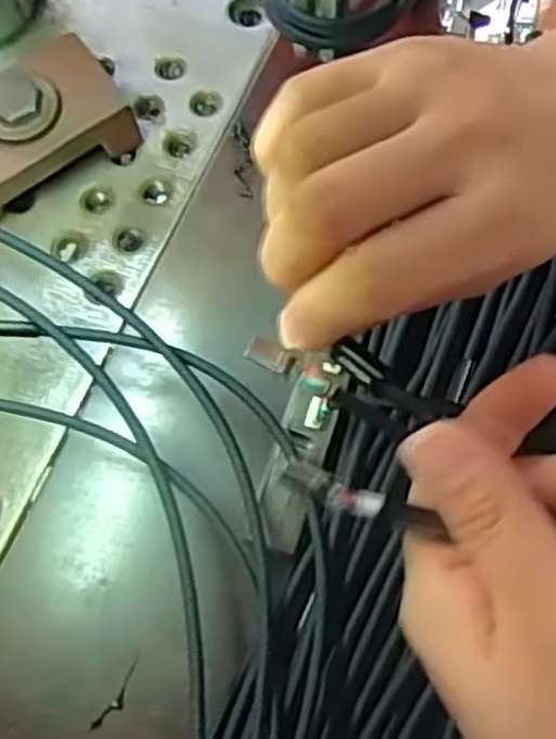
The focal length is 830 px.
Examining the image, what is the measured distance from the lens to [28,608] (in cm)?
29.7

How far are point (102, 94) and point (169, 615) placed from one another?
20.3 cm

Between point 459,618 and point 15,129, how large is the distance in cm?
24.6

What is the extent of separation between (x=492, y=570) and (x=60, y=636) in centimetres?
16.6

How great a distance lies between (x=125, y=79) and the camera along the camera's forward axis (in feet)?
1.22

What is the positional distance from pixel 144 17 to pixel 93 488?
22.1 centimetres

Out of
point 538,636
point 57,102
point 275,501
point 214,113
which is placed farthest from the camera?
point 214,113

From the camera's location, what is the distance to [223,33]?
0.38 meters

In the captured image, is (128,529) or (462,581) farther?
(128,529)

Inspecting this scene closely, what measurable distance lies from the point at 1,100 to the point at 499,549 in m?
0.26

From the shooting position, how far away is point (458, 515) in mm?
195

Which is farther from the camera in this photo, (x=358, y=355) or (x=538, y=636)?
(x=358, y=355)

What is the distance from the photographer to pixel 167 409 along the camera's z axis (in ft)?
1.06

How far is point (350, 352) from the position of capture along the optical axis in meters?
0.23

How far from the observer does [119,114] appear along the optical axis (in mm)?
333

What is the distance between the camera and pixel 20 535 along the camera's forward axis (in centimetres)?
30.7

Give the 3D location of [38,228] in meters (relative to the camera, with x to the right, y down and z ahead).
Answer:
(-0.100, -0.059, 0.349)

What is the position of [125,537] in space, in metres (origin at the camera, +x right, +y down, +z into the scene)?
(-0.054, 0.060, 0.303)

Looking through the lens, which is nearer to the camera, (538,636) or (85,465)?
(538,636)

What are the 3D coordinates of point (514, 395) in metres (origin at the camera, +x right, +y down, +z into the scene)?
(0.064, 0.007, 0.222)

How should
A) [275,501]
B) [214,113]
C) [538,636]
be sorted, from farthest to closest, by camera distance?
[214,113] → [275,501] → [538,636]

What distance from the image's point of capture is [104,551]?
0.30 meters

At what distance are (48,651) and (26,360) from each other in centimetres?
10.7
